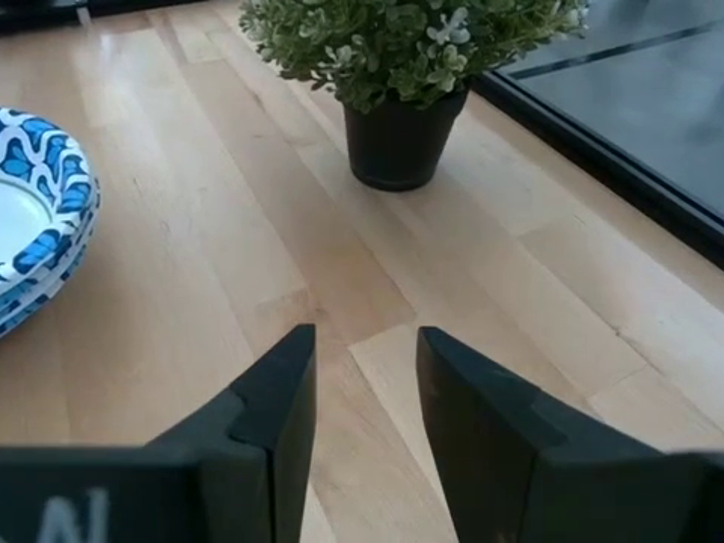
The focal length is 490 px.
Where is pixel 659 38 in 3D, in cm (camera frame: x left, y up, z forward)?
(-164.3, 129.2, 282.5)

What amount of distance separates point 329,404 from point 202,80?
0.355 meters

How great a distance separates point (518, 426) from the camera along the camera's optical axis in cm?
6.8

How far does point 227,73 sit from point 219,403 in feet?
1.535

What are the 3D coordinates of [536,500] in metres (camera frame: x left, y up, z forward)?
(-0.022, -0.029, 0.065)

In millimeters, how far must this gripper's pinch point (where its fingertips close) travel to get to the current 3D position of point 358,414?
137

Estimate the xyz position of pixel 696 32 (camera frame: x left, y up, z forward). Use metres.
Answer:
(-1.879, 1.351, 2.897)

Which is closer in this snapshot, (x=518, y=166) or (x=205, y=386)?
(x=205, y=386)

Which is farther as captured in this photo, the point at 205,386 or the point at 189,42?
the point at 189,42

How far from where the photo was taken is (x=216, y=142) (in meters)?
0.388

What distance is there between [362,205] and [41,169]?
0.669 feet

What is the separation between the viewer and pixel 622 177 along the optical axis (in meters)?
0.364

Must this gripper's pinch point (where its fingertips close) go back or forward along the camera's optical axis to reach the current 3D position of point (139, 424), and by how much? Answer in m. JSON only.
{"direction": "forward", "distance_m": 0.114}

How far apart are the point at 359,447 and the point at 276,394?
0.548 feet

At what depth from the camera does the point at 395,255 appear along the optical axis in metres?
0.312

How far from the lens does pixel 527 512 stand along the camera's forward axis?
6.7 centimetres

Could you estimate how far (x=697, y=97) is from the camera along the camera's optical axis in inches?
93.12

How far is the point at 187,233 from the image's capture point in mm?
315

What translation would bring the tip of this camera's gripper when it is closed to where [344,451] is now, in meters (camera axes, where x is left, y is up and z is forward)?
(0.011, -0.064, 0.114)

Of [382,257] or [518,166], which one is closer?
[382,257]

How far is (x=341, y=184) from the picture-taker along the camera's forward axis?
1.174 ft

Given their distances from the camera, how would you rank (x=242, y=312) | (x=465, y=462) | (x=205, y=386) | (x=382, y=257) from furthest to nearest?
1. (x=382, y=257)
2. (x=242, y=312)
3. (x=205, y=386)
4. (x=465, y=462)

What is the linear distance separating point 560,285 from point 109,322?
26.3 centimetres

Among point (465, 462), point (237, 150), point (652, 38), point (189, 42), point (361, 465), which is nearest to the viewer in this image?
point (465, 462)

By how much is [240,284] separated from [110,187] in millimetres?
140

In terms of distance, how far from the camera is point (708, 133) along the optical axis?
2.143 meters

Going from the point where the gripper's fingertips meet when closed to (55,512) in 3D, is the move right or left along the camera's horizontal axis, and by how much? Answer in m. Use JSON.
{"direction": "left", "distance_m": 0.024}
